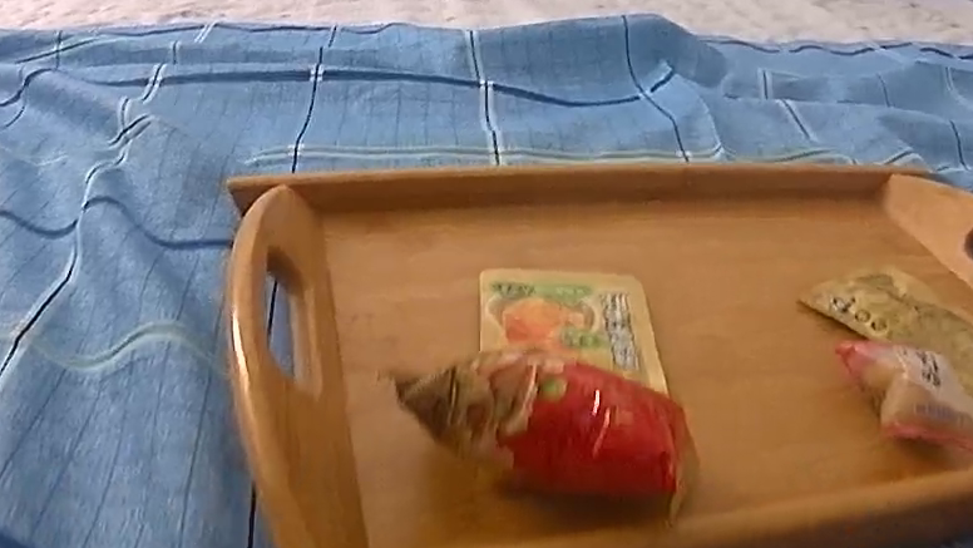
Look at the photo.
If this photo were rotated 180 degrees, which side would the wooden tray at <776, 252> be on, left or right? left
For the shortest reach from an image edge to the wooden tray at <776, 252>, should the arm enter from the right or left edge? right
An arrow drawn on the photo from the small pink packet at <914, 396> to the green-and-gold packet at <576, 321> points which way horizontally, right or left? left
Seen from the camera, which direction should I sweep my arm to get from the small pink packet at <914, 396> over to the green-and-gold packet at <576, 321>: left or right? left
